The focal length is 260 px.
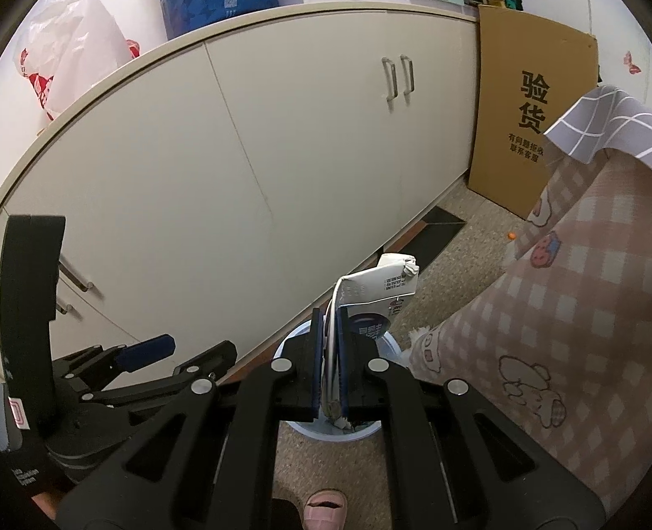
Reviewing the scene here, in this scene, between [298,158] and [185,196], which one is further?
[298,158]

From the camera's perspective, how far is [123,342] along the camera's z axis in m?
0.379

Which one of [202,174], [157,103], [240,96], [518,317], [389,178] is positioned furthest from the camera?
[389,178]

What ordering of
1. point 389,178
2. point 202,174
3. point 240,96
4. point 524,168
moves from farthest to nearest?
point 524,168 > point 389,178 > point 202,174 > point 240,96

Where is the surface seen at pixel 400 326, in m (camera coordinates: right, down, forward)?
(0.219, 0.183, 0.718)

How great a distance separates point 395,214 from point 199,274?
1.913ft

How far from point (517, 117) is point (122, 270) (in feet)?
3.859

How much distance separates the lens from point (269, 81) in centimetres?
31.1

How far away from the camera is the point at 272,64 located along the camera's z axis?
294 mm

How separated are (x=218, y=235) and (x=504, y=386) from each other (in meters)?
0.448

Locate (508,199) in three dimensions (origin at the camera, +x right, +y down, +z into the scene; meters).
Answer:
(0.771, -0.267, 0.857)

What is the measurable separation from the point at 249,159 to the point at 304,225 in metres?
0.202

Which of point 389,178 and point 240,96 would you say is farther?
point 389,178

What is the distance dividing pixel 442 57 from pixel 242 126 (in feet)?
1.987

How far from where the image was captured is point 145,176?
27.8cm

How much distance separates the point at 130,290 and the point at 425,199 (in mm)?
907

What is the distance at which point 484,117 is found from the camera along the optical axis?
2.355ft

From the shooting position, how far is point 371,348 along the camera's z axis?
93 millimetres

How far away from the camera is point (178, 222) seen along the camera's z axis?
352mm

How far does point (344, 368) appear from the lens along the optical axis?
0.267ft

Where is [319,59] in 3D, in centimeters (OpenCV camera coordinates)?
(-1.2, -34.6, 33.1)

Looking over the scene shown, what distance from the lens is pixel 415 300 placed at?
75.6 centimetres

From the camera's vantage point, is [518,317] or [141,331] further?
[141,331]
